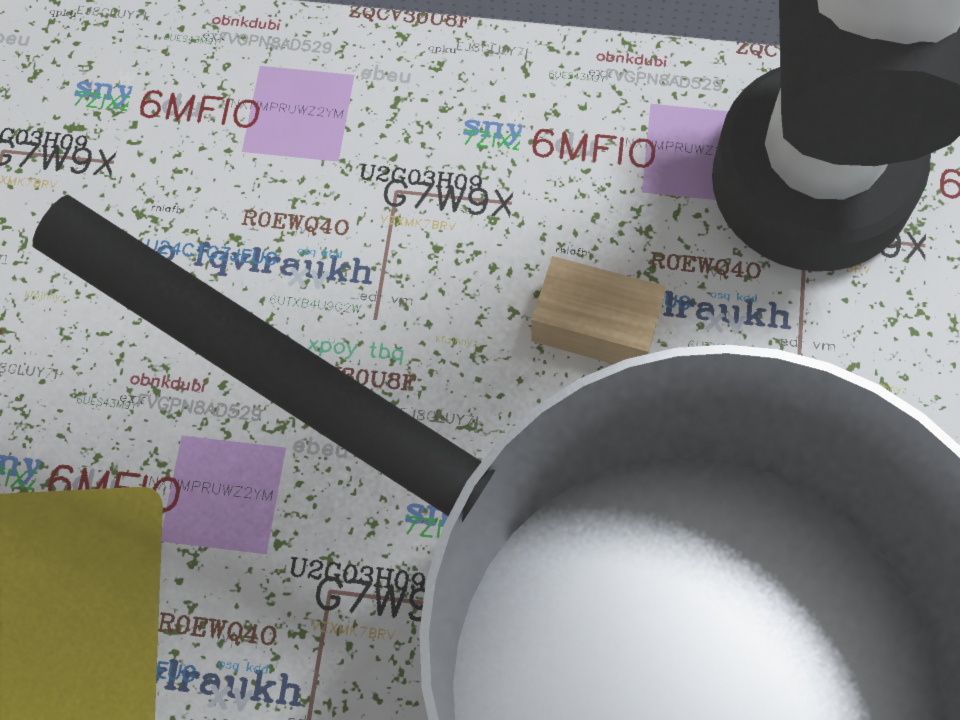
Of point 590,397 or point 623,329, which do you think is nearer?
point 590,397

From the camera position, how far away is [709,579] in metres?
0.566

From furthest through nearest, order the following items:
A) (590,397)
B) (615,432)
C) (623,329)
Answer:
(623,329) > (615,432) > (590,397)

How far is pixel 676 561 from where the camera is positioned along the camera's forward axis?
569mm

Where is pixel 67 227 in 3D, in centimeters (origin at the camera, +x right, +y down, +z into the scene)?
(-13.7, -4.4, 47.3)

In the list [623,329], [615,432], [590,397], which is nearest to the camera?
[590,397]

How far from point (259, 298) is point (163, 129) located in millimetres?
98

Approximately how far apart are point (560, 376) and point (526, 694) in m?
0.134

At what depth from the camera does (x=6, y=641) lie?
1.863 ft

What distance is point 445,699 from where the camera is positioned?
1.654 ft

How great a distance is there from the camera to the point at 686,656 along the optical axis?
556mm

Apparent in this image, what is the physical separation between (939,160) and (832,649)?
22.7 cm

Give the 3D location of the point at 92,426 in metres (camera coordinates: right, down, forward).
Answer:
(-0.163, 0.028, 0.600)

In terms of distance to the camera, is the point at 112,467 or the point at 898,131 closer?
the point at 898,131

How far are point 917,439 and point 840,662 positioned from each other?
0.116 m

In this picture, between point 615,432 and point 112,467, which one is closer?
point 615,432

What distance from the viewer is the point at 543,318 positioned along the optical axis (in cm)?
58.6

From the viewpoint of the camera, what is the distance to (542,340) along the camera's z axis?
0.604 metres

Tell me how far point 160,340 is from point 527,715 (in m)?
0.223

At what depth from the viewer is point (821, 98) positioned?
0.498 meters

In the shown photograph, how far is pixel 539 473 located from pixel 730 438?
80mm

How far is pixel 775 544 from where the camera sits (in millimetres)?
571

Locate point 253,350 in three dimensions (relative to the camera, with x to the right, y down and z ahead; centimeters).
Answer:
(-7.5, -0.3, 47.0)
